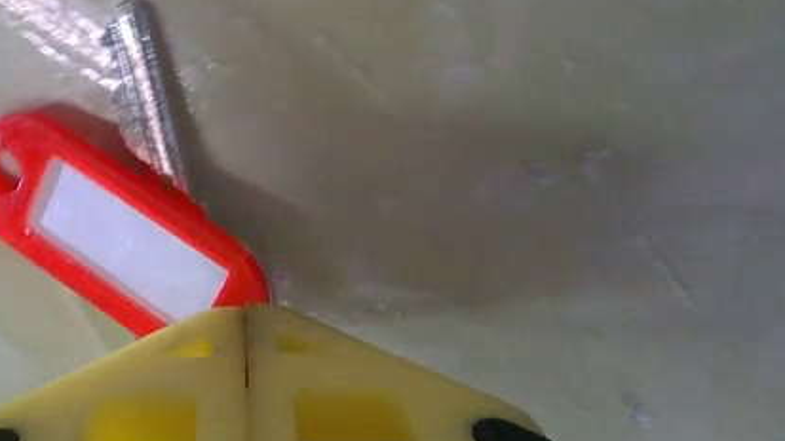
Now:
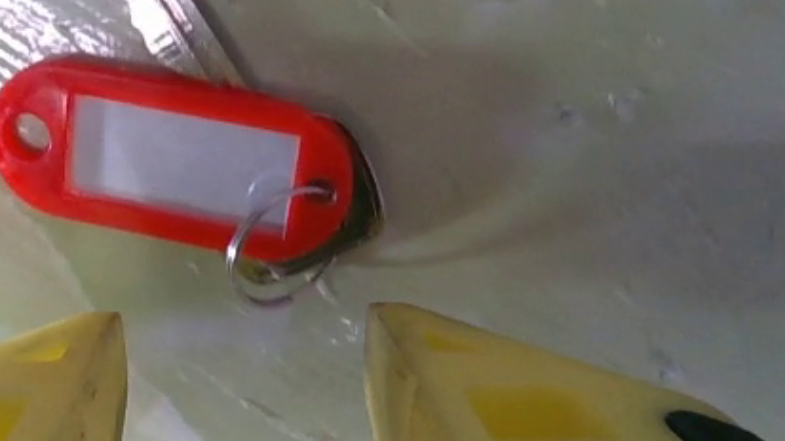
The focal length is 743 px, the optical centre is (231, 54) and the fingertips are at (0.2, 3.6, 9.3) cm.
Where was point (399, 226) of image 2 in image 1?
[378, 273]
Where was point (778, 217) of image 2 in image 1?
[746, 274]
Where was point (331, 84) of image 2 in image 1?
[312, 141]
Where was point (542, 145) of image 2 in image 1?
[515, 201]
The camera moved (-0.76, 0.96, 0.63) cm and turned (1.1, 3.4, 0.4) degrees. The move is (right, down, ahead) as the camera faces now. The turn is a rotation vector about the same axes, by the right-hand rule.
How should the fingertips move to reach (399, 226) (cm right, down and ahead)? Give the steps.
In image 1: (378, 273)
Lens distortion: small
With the camera's turn undone = (378, 273) rotated by (-1.1, -3.4, -0.4) degrees = (335, 285)
Parallax in x = 335 - 399 = -64 px
Pixels from centre = 335 - 231 = 104 px
Depth = (focal length * move right - pixels from centre * move ahead) / parallax = (743 * (-0.76) - 104 * 0.63) / (-64) = (-564.68 - 65.52) / (-64) = -630.2 / (-64) = 9.8 cm
Right of the camera = (x - centre x) * depth / focal length = (399 - 231) * 9.8 / 743 = 2.2 cm
Down from the camera = (y - centre y) * depth / focal length = (226 - 54) * 9.8 / 743 = 2.3 cm
From the fingertips = (right, down, depth) - fingertips = (2.2, 2.3, 9.8) - (0.2, 3.6, 9.3) = (2.0, -1.3, 0.5) cm
Between the fingers? maybe
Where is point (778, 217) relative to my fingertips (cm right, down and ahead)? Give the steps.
In image 1: (746, 274)
Lens distortion: small
With the camera's turn undone = (746, 274) rotated by (-1.1, -3.4, -0.4) degrees = (687, 278)
Parallax in x = 687 - 778 = -91 px
Pixels from centre = 687 - 231 = 456 px
Depth = (focal length * move right - pixels from centre * move ahead) / parallax = (743 * (-0.76) - 456 * 0.63) / (-91) = (-564.68 - 287.28) / (-91) = -851.96 / (-91) = 9.4 cm
Right of the camera = (x - centre x) * depth / focal length = (778 - 231) * 9.4 / 743 = 6.9 cm
Down from the camera = (y - centre y) * depth / focal length = (217 - 54) * 9.4 / 743 = 2.1 cm
From the fingertips = (right, down, depth) - fingertips = (6.9, 2.1, 9.4) - (0.2, 3.6, 9.3) = (6.7, -1.5, 0.1) cm
Between the fingers? no
